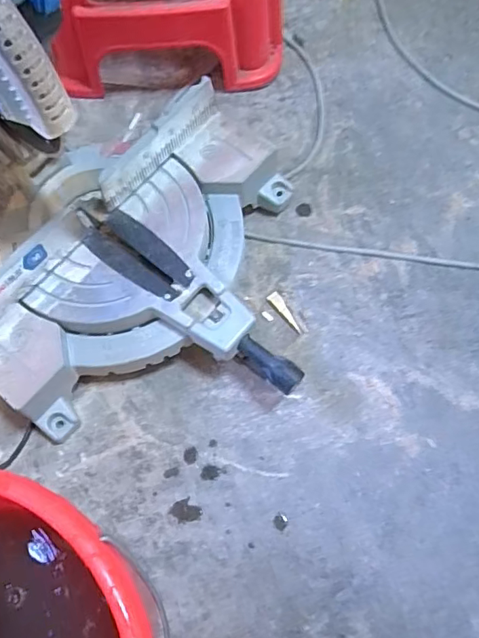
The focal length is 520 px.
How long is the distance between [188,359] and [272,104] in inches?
19.15

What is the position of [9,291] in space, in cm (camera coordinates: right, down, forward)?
(-29.4, -3.4, 64.9)

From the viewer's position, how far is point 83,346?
2.201ft

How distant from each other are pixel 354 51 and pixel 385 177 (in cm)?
28.4

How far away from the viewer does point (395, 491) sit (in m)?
0.660

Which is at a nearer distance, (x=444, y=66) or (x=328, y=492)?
(x=328, y=492)

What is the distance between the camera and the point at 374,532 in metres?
0.636

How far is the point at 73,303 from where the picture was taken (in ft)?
2.189

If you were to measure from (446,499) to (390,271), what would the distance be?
329 mm

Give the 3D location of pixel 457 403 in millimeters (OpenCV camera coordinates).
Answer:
(292, 115, 705)

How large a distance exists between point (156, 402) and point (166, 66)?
24.54 inches

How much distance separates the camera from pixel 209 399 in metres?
0.702

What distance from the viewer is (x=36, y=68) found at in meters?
0.449

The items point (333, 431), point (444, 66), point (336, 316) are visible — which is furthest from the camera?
point (444, 66)

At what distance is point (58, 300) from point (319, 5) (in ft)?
2.509

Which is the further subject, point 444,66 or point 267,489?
point 444,66

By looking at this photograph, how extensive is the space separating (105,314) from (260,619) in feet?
1.376

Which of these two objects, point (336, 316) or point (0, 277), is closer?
point (0, 277)

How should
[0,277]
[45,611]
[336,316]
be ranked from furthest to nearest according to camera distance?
[336,316], [0,277], [45,611]

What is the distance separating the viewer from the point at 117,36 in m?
0.836

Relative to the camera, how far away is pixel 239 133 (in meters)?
0.777

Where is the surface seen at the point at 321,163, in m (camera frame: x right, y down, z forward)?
(0.131, -0.250, 0.863)

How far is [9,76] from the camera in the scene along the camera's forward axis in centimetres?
45.4
